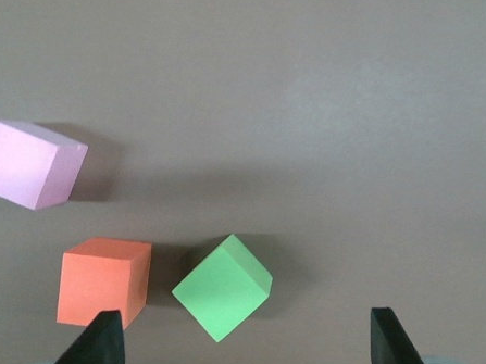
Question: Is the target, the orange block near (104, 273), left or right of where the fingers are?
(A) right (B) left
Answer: (B)

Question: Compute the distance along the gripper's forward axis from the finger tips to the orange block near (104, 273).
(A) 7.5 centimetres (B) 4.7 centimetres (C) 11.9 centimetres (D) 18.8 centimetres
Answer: (D)

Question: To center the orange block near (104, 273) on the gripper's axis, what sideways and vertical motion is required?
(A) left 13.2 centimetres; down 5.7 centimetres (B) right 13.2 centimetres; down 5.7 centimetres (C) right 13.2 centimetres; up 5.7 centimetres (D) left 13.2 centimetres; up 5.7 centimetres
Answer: (A)

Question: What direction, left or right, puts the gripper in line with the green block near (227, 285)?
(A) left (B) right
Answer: (A)

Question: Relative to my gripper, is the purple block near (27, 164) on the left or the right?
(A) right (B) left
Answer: (B)

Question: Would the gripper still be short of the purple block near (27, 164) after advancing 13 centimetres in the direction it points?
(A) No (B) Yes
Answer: (B)

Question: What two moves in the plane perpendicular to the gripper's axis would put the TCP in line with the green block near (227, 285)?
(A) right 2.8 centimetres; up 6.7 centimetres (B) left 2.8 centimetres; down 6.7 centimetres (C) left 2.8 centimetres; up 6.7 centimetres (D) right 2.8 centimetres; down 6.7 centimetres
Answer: (B)

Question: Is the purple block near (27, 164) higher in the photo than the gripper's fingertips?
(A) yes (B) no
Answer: (A)

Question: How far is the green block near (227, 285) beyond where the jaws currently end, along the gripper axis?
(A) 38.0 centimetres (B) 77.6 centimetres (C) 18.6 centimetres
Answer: (C)

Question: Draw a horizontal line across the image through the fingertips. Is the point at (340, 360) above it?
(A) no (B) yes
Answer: (A)

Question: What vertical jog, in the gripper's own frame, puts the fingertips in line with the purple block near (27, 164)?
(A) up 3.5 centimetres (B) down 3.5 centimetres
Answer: (A)

